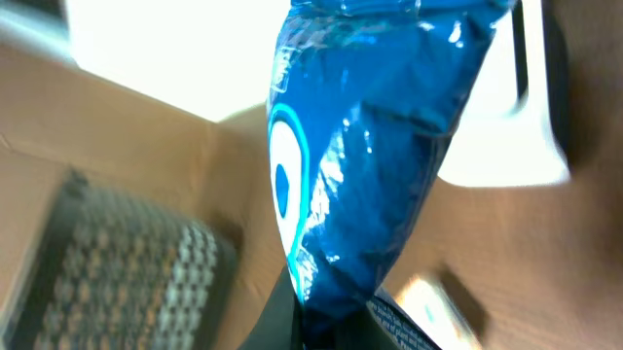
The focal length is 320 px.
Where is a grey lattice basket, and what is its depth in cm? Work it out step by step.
Location: (130, 275)
Opposite edges: (37, 259), (217, 327)
Size in pixels = √((217 - 37)² + (327 - 259)²) = 192 px
Physical size ≈ 28.3 cm
Distance from the camera = focal length × physical size / size in pixels = 320 × 28.3 / 192 = 47.2 cm
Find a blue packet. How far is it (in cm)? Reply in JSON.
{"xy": [360, 163], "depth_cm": 5.6}
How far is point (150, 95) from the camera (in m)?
0.820
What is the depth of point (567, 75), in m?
0.221
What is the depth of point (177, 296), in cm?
48.1
